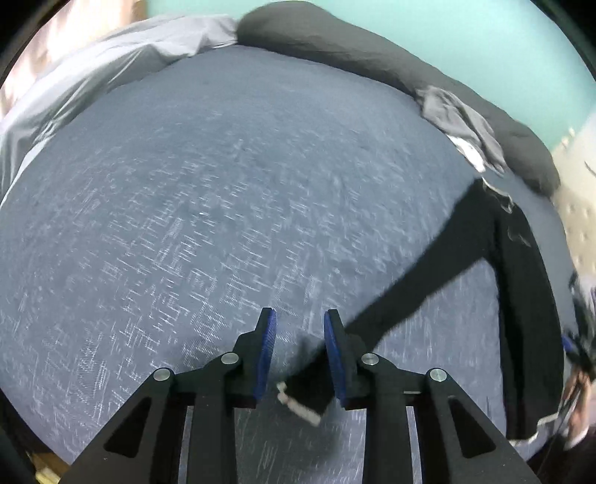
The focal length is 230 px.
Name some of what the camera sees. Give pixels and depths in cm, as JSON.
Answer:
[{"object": "black sleeve cuff", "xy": [308, 390], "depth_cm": 15.2}]

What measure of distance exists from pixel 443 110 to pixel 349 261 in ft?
2.418

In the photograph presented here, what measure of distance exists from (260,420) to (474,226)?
1.397 feet

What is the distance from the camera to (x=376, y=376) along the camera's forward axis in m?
0.069

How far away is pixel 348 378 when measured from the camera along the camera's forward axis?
7.3cm

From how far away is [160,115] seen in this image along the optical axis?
27.9 centimetres

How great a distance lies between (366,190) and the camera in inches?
11.23

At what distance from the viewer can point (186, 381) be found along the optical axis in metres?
0.067

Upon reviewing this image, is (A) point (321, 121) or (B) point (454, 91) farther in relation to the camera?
(B) point (454, 91)

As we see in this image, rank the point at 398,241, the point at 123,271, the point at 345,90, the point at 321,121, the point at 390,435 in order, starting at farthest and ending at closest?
the point at 345,90, the point at 321,121, the point at 398,241, the point at 123,271, the point at 390,435

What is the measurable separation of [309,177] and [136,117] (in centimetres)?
31.8

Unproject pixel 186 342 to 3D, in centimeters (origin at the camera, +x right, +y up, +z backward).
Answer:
(-8.5, -6.7, -14.9)

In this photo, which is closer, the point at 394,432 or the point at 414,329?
the point at 394,432

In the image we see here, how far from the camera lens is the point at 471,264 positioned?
0.278 meters

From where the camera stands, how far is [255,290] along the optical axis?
18.5 cm

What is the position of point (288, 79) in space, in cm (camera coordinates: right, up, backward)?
(-2.7, 44.8, -46.5)

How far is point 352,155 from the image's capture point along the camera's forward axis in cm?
32.5

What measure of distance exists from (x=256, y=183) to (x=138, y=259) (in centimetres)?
14.8
